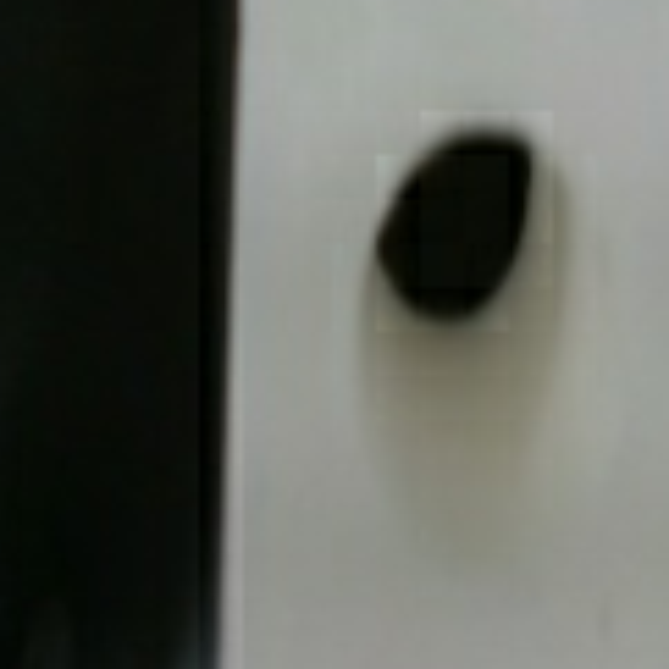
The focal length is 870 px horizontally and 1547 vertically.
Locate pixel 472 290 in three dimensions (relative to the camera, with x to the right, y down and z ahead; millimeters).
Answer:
(13, -2, 82)

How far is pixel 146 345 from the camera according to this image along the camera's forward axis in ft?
0.279

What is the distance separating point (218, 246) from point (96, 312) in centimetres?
1.2

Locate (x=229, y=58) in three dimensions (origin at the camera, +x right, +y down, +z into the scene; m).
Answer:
(-0.010, -0.014, 0.080)

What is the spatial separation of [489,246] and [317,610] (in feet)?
0.106

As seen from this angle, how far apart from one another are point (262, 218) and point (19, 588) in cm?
4.8

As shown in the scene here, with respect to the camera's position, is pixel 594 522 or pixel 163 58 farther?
pixel 163 58

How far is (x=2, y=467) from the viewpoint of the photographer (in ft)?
0.288

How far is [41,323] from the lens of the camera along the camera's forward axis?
0.085m

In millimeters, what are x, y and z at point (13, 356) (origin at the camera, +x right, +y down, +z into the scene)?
(-31, 1, 86)

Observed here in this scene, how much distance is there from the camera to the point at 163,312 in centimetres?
8.4

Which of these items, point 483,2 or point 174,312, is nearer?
point 483,2

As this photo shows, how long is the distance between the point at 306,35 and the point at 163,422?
4.0 cm

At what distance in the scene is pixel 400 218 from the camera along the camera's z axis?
81 millimetres

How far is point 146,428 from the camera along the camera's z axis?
8.6 centimetres

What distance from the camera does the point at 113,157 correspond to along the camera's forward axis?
0.082 meters

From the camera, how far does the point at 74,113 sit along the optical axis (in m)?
0.082

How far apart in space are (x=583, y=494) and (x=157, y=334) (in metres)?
0.045

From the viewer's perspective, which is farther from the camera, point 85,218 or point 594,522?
point 85,218

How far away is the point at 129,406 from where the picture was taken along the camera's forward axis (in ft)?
0.282
